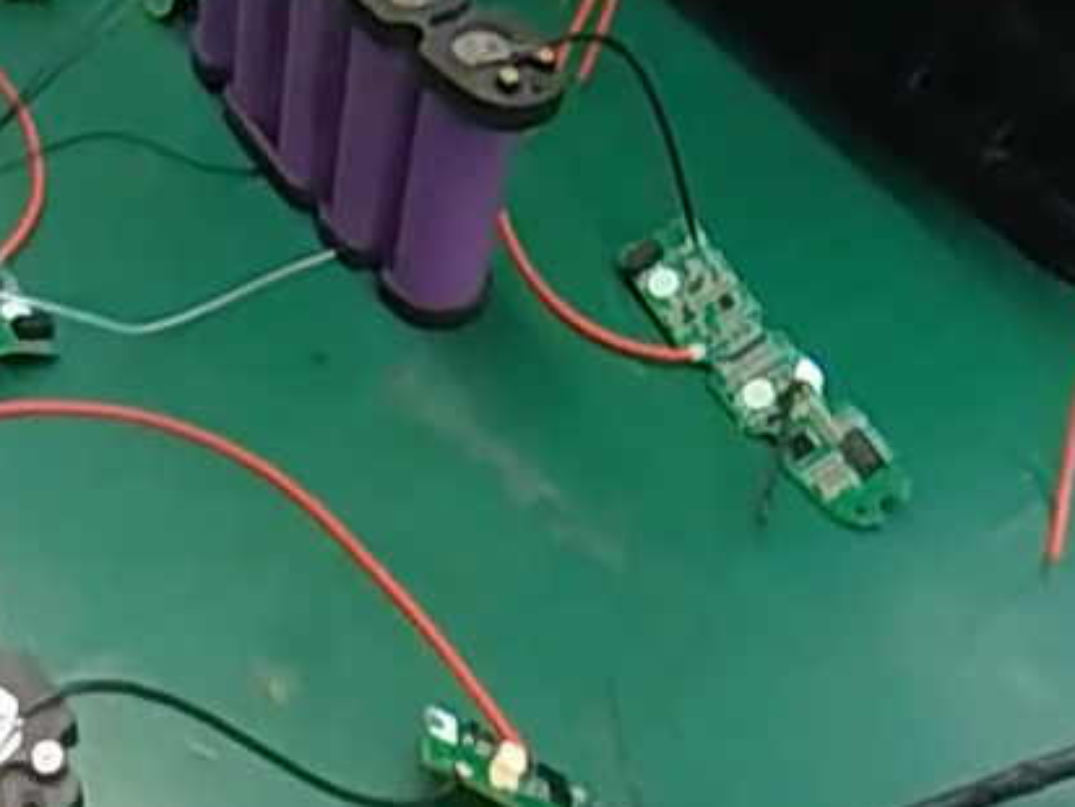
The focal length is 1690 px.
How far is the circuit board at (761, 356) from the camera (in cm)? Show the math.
Edges: (641, 238), (886, 518)
Real size ~ 8.0 cm
Apparent size = sqrt((886 - 641)**2 + (518 - 238)**2) = 372 px
Depth = focal length * real size / apparent size = 1690 * 8.0 / 372 = 36.3 cm
